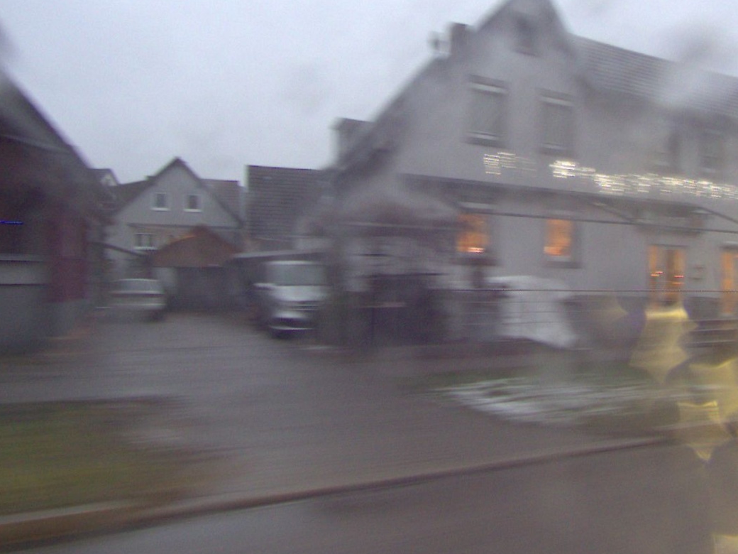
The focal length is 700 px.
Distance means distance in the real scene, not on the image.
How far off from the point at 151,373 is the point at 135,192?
43269 mm

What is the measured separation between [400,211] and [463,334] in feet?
8.68

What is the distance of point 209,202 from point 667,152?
1478 inches

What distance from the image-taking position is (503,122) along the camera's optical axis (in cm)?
1743

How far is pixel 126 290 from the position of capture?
24258 millimetres

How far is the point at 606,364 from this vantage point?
10.3 meters

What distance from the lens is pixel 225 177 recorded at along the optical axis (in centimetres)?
6184

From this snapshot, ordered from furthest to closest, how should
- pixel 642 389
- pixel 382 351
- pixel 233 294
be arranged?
pixel 233 294 → pixel 382 351 → pixel 642 389

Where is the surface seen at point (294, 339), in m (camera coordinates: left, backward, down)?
(1.46, -14.34, 1.22)

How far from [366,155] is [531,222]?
4666 mm

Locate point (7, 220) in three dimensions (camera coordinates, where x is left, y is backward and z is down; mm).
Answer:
(8443, -17531, -1288)

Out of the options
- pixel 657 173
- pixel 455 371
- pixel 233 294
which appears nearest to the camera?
pixel 455 371

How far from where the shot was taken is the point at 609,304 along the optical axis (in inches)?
747

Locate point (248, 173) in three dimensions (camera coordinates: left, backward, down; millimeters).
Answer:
(7799, -47376, -6573)

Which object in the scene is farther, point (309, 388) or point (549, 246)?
point (549, 246)

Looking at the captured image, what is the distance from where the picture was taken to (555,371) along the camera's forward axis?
9.53m

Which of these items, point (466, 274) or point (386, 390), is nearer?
point (386, 390)

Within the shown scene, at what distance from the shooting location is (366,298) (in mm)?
12820

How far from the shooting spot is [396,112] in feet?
51.5

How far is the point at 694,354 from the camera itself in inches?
454

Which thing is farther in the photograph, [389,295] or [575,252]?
[575,252]

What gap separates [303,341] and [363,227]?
2.88 metres

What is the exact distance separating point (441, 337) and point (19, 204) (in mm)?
11007
